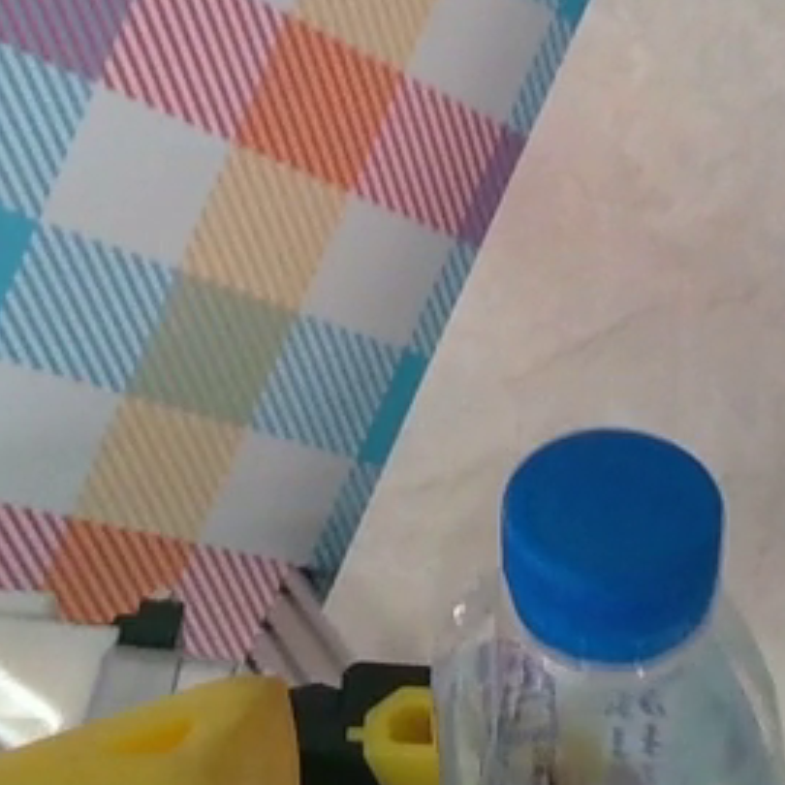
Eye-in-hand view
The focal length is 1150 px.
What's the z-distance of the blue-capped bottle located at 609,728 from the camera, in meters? Estimated at 0.17 m.
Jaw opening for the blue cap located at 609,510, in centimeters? Best guess: 3 cm.
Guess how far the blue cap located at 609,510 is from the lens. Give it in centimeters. Looks like 16 cm.
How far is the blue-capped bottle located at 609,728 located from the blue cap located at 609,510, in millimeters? I get 34 mm.
